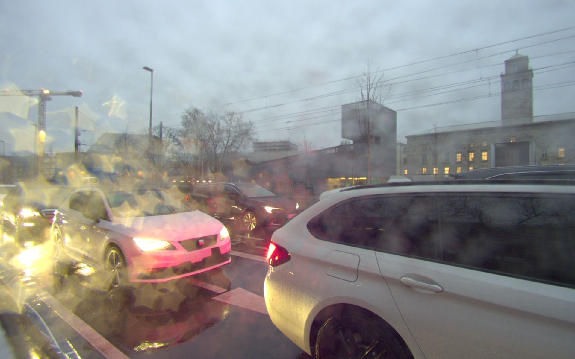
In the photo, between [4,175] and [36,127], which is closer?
[36,127]

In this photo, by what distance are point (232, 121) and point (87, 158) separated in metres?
50.9

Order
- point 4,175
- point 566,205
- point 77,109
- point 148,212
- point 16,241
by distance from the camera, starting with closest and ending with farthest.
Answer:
point 566,205
point 148,212
point 16,241
point 77,109
point 4,175

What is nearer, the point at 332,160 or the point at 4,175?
the point at 332,160

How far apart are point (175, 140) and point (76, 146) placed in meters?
31.8

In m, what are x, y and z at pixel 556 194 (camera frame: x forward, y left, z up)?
(1.53, -1.40, -0.08)

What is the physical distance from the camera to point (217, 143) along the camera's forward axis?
71344mm

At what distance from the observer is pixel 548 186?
59.7 inches

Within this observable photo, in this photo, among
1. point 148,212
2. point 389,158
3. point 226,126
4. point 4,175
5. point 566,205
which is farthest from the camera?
point 226,126

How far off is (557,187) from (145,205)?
609 cm

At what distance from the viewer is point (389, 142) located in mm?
47150

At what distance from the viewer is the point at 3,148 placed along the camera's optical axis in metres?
51.2

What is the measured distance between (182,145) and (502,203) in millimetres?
68373

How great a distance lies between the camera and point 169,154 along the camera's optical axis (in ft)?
207

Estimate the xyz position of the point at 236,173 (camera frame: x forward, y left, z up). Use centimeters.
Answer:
(6241, 975, 91)

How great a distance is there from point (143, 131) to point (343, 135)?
51.5 metres

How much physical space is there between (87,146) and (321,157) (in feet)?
104

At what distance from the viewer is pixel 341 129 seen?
45.3 meters

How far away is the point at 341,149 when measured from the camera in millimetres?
45161

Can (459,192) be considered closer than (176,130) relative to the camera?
Yes

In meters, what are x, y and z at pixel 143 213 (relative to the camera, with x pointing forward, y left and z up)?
(5.95, 2.78, -0.68)

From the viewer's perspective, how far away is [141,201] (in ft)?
19.7

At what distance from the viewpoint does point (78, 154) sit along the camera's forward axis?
98.2 feet
